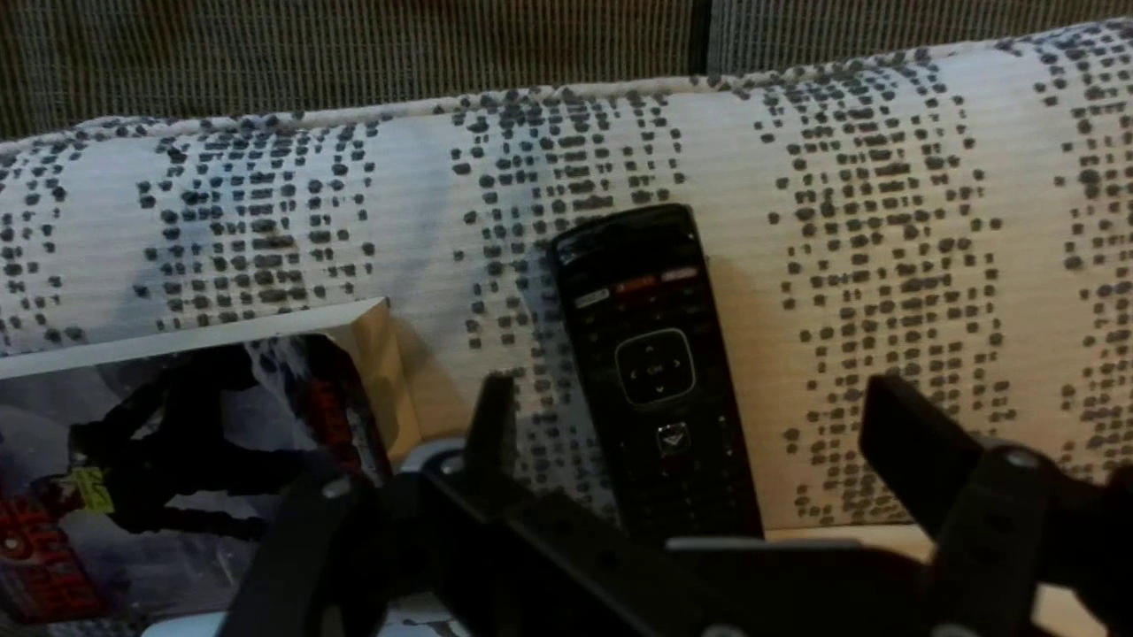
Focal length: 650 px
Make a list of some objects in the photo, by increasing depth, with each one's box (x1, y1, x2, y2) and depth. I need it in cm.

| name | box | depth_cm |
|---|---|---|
| black remote control | [550, 204, 762, 541] | 22.4 |
| beige box | [0, 299, 421, 625] | 22.6 |

